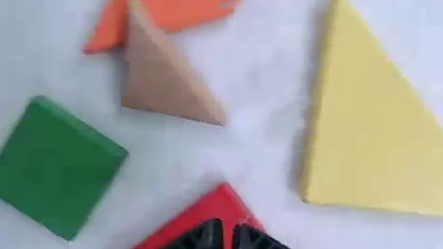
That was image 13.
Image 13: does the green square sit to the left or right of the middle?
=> left
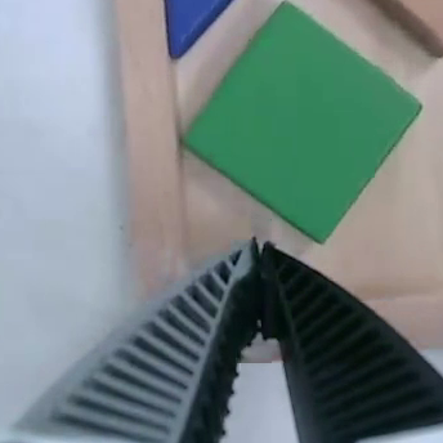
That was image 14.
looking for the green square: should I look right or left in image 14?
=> right
